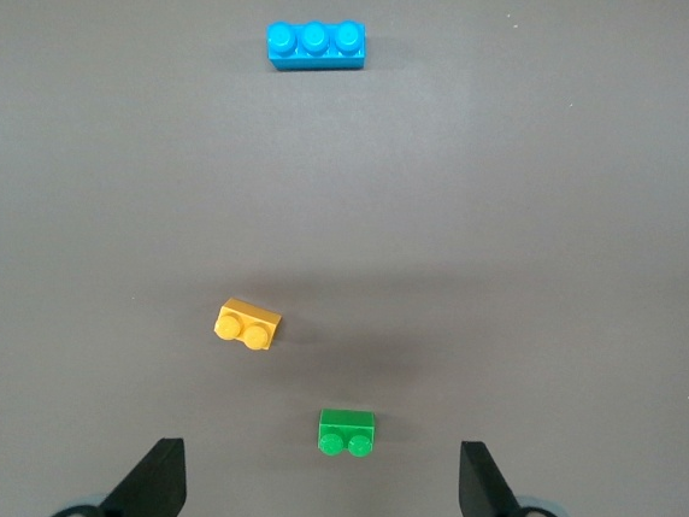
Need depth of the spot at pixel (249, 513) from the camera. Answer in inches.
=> 23.0 inches
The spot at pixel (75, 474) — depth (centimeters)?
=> 57.5 centimeters
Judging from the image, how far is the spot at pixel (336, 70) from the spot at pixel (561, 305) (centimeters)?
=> 36.5 centimeters
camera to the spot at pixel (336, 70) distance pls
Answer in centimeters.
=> 49.6 centimeters
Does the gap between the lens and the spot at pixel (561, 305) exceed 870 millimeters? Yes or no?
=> no
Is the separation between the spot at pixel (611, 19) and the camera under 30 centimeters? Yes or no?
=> no
